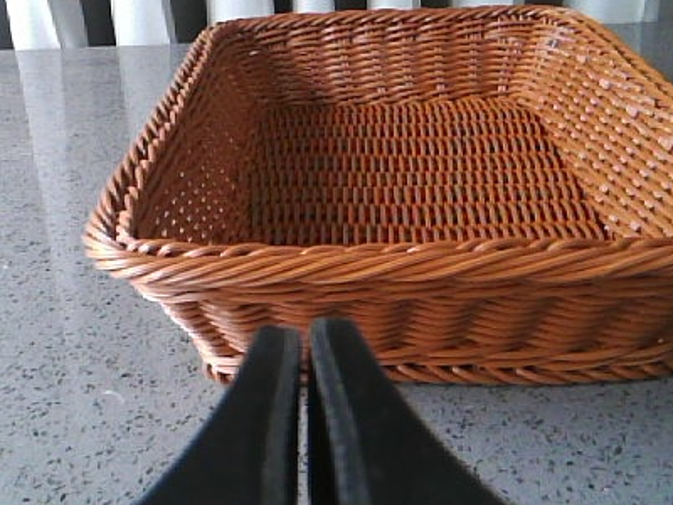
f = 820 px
Relative to the camera, the surface at (312, 483) sits at a depth of 10.8 cm.
Between the empty brown wicker basket near (456, 263) and the surface at (482, 492), the one lying at greater depth is the empty brown wicker basket near (456, 263).
Measured in 3D, the distance from the surface at (312, 483) to the empty brown wicker basket near (456, 263) is 15.1 cm.
Between the surface at (108, 21) and the surface at (379, 187), the one that lies farther from the camera is the surface at (108, 21).
The surface at (482, 492) lies at a distance from the surface at (379, 187) of about 35.6 cm.
Looking through the camera, the surface at (133, 307) is about 35.5 cm away.
